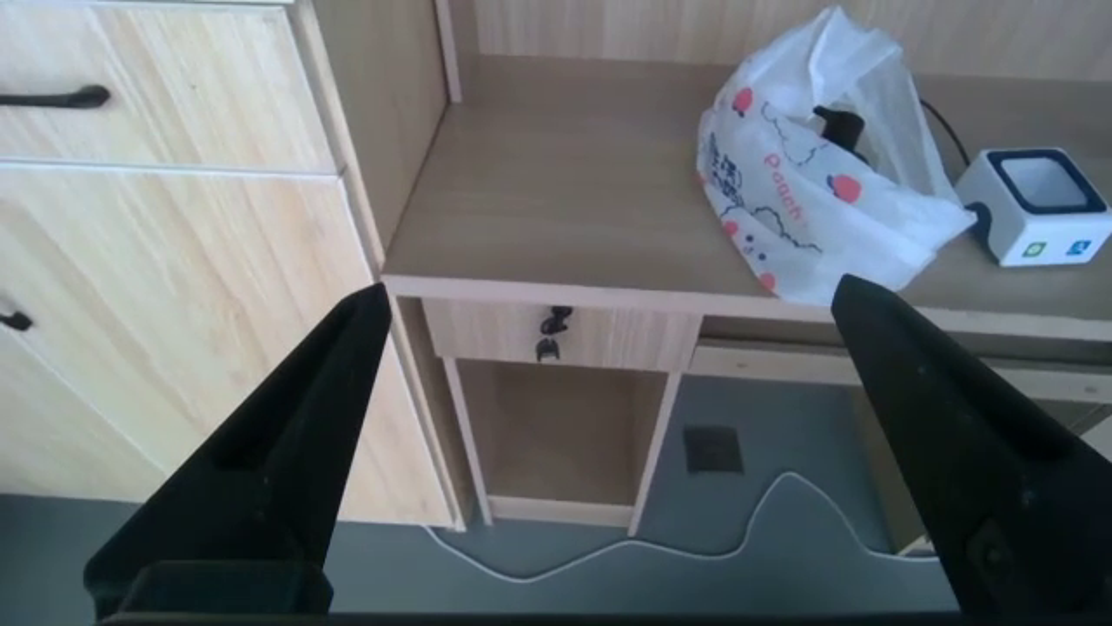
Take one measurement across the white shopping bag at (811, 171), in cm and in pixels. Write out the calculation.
True size ~ 22.2 cm
Edges: (717, 213), (925, 121)
Apparent size = sqrt((925 - 717)**2 + (213 - 121)**2) = 227 px
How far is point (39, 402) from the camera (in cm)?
70.0
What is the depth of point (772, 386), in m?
1.142
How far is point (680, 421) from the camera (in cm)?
110.4
